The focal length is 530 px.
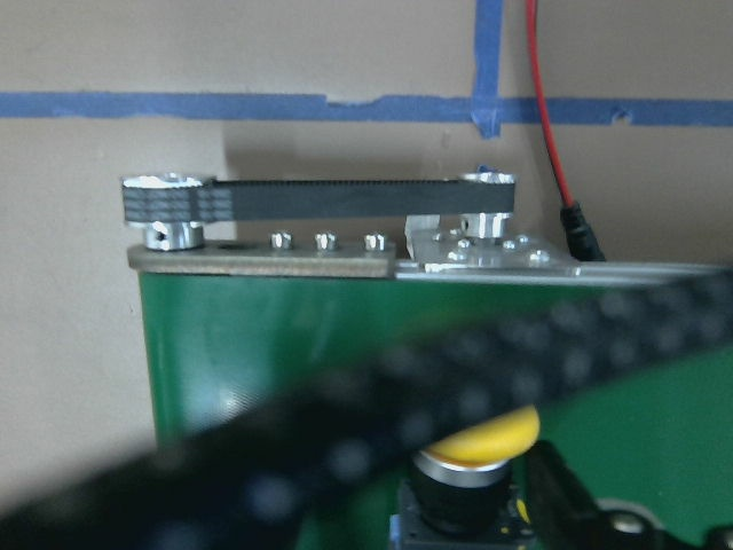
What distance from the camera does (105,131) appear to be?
0.217 metres

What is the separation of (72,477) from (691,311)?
27.8cm

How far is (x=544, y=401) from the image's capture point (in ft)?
0.493

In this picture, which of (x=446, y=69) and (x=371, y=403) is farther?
(x=446, y=69)

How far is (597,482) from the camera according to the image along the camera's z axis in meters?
0.167

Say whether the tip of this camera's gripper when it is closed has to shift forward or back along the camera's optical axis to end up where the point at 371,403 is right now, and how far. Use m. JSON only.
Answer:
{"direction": "back", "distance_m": 0.030}

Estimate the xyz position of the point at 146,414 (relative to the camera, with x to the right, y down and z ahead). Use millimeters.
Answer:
(-105, 65, 250)

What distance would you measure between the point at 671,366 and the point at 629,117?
0.337 feet

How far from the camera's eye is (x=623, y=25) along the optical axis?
0.199 m

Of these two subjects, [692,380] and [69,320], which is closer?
[692,380]

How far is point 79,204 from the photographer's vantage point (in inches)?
8.88

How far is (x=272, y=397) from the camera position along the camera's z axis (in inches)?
6.31

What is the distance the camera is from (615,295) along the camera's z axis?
0.154 metres

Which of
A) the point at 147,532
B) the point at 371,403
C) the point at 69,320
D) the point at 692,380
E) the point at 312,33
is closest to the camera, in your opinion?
the point at 147,532

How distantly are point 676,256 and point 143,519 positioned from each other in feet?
0.703

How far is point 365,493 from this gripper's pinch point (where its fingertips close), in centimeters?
1.8

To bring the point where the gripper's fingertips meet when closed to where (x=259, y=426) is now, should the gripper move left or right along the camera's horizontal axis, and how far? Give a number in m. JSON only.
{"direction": "left", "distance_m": 0.040}

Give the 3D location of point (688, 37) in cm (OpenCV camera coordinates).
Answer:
(12.0, -9.0, 19.9)

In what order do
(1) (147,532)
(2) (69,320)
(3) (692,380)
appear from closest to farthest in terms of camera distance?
(1) (147,532) < (3) (692,380) < (2) (69,320)

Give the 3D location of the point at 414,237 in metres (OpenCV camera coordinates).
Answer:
(0.016, -0.014, 0.187)

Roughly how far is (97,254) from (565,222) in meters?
0.198

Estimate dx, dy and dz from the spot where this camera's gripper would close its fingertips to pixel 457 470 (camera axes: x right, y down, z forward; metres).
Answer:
(0.011, -0.005, -0.017)

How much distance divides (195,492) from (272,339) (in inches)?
2.08

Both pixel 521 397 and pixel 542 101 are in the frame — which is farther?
pixel 542 101

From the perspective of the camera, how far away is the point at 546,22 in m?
0.199

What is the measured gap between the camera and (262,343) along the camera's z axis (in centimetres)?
16.0
